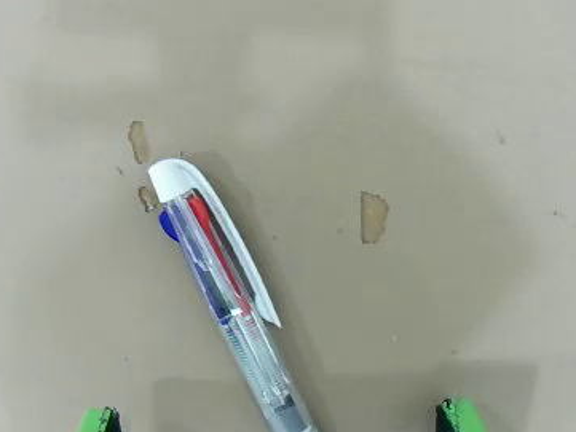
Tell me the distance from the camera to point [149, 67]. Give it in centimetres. 12.8
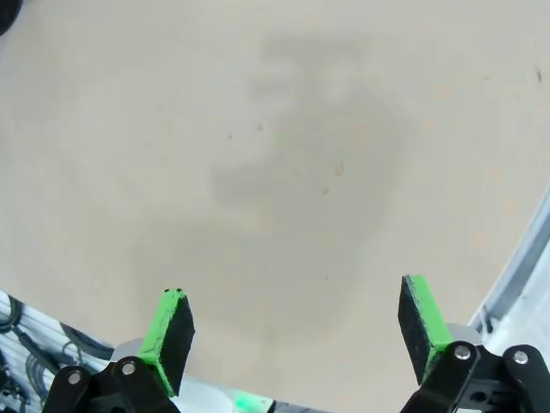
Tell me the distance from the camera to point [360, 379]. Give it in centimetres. 41.3
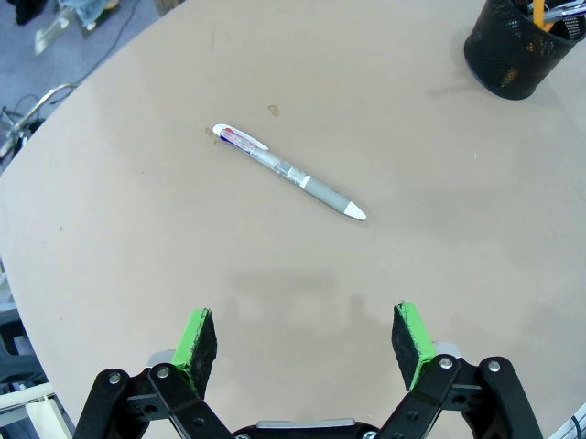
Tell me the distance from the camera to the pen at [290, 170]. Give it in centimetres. 24.7
